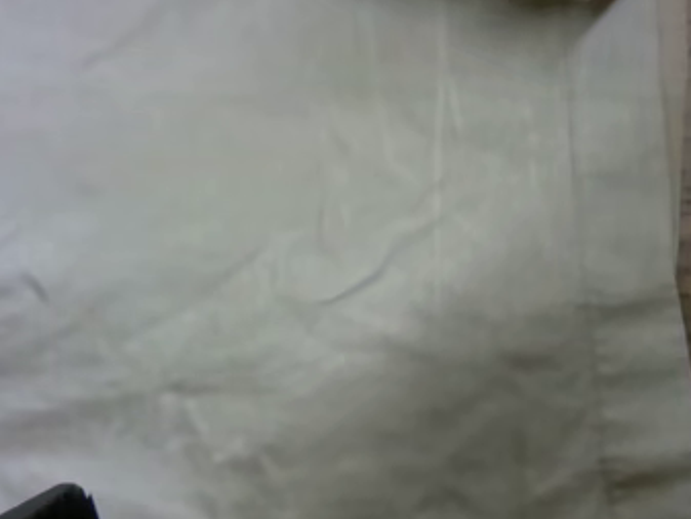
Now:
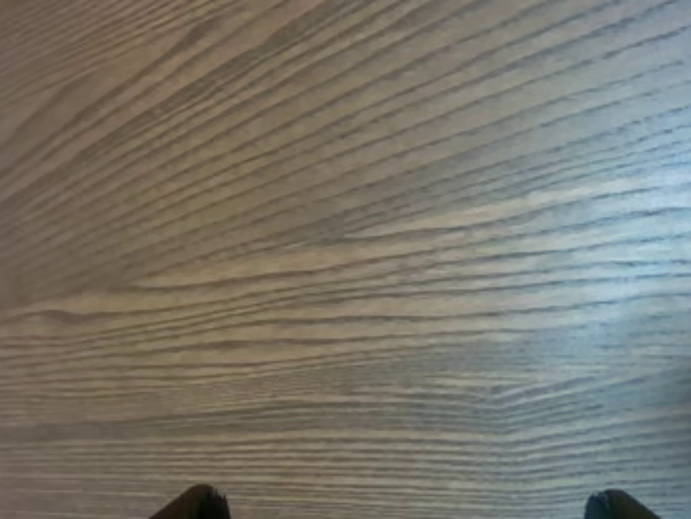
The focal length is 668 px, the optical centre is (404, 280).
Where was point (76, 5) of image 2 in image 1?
out of view
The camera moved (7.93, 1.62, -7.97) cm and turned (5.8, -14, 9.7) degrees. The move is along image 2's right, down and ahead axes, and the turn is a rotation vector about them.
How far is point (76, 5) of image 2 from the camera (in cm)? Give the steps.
Match in image 1: out of view, so can't triangulate
Depth: about 36.8 cm
